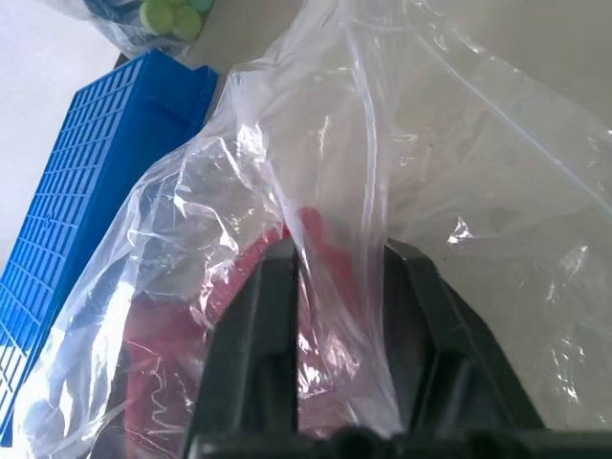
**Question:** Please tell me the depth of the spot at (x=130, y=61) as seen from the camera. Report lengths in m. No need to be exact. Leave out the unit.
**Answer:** 0.32

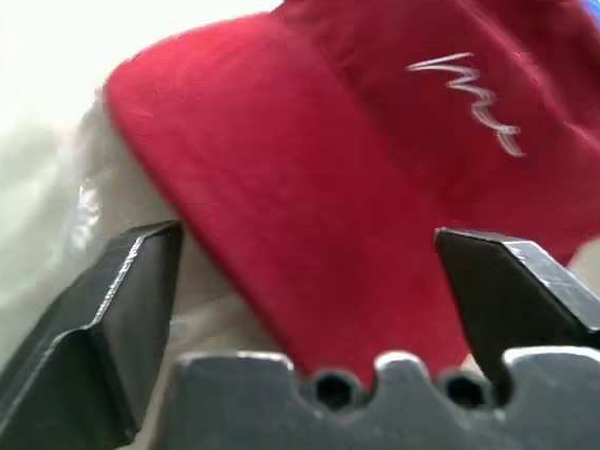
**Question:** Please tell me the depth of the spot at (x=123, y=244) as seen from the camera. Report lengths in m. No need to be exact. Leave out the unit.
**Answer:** 0.08

